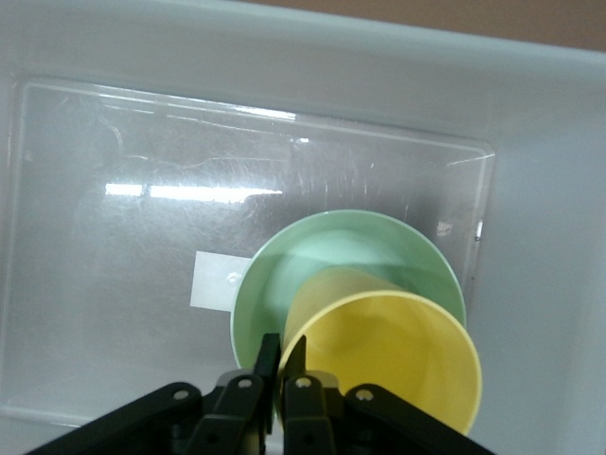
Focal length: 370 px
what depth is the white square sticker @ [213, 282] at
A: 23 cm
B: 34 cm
A
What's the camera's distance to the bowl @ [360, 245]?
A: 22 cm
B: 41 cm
A
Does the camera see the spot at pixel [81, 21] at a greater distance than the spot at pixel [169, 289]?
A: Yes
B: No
B
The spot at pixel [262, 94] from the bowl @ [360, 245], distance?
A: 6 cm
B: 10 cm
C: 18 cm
B
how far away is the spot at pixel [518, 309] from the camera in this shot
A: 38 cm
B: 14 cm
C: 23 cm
C
